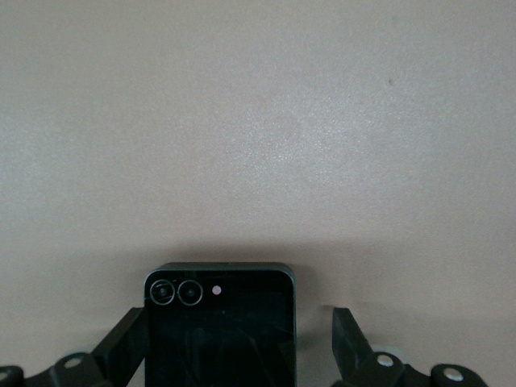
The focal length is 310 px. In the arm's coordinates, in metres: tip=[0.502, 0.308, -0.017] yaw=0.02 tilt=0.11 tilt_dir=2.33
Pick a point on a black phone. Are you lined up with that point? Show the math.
Black phone: pixel (222, 318)
Spot straight below the gripper: (240, 315)
Gap right in the picture ≈ -0.005 m
Gap up in the picture ≈ 0.007 m
Picture right, in the arm's axes = (cos(yaw), sin(yaw)) = (cos(0.02), sin(0.02)) = (1.000, 0.020)
Picture up, in the arm's axes = (-sin(yaw), cos(yaw)) = (-0.020, 1.000)
Move = gap right · picture right + gap up · picture up = -0.005 · (1.000, 0.020) + 0.007 · (-0.020, 1.000) = (-0.005, 0.007) m
Target = tip + move = (0.502, 0.308) + (-0.005, 0.007) = (0.497, 0.315) m
Distance to move = √((-0.005)² + 0.007²) = 0.009 m
Lined up (within 0.02 m)? 0.009 < 0.02, so yes
